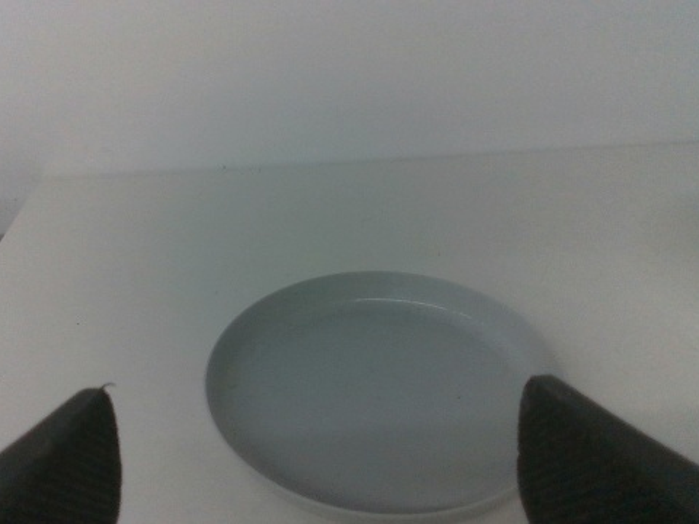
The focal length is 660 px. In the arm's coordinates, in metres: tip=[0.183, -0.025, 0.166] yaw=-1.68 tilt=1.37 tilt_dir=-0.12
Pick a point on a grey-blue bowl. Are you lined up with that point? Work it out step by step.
Grey-blue bowl: pixel (377, 384)
Going straight down, the gripper lands: below the picture
Offset right in the picture ≈ 0.042 m
Offset up in the picture ≈ 0.185 m
Picture right, in the arm's axes = (cos(yaw), sin(yaw)) = (cos(-1.68), sin(-1.68)) = (-0.109, -0.994)
Picture up, in the arm's axes = (-sin(yaw), cos(yaw)) = (0.994, -0.109)
Move = offset right × picture right + offset up × picture up = 0.042 × (-0.109, -0.994) + 0.185 × (0.994, -0.109) = (0.179, -0.062) m
Goal = tip + move = (0.183, -0.025) + (0.179, -0.062) = (0.362, -0.087) m
Length of the move = √(0.179² + (-0.062)²) = 0.189 m
Lined up (within 0.02 m)? 0.189 ≥ 0.02, so no
